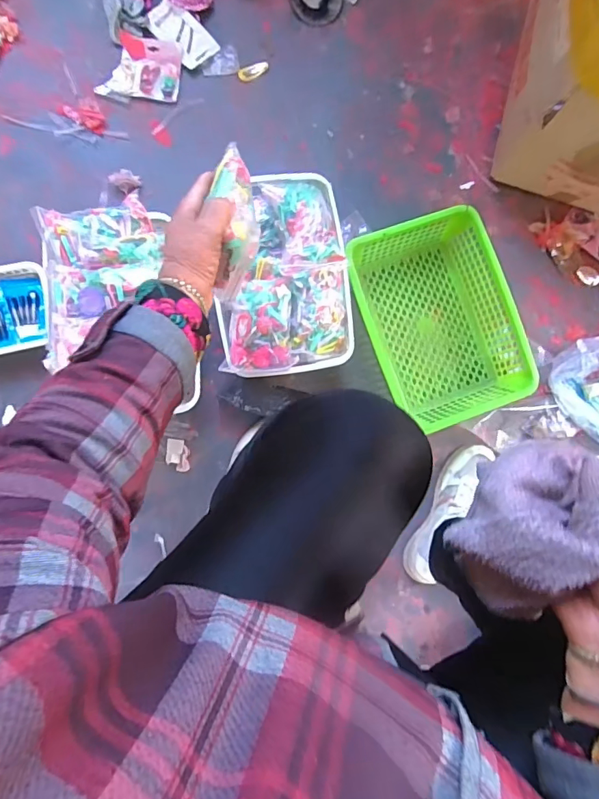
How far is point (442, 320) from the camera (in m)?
0.725
